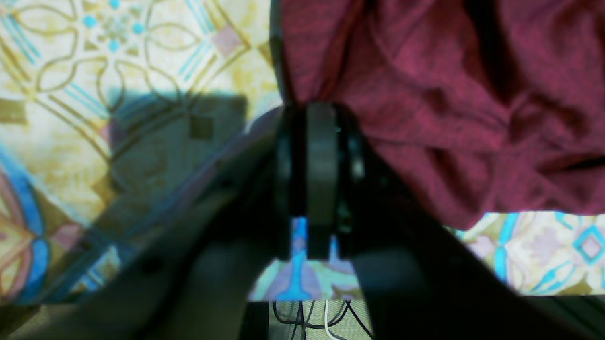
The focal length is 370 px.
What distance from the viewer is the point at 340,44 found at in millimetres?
109

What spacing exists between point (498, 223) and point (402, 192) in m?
0.08

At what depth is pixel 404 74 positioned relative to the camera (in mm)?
111

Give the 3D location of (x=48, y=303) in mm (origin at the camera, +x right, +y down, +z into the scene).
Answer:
(-82, 43, 123)

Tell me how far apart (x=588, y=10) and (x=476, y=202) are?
3.02 inches

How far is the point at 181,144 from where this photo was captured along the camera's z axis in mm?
114

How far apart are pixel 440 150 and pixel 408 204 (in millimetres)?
57

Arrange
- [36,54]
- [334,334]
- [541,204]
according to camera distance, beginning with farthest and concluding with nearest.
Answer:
[334,334]
[541,204]
[36,54]

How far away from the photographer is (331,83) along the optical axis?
110mm

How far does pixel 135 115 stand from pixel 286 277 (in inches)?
2.87

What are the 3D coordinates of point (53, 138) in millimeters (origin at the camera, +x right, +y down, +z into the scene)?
(-73, -9, 109)

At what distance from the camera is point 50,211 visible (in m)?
0.12

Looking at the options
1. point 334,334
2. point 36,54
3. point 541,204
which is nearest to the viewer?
point 36,54

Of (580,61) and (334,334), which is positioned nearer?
(580,61)

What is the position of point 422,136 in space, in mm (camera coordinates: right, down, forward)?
(39, -11, 118)

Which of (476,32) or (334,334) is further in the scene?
(334,334)

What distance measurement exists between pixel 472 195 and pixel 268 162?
0.08 meters

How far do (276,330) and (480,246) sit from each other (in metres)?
0.99

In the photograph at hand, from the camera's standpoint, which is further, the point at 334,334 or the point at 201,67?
the point at 334,334

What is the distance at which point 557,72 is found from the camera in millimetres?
121

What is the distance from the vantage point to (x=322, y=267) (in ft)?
0.43

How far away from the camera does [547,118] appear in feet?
0.41

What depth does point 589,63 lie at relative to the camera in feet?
0.40
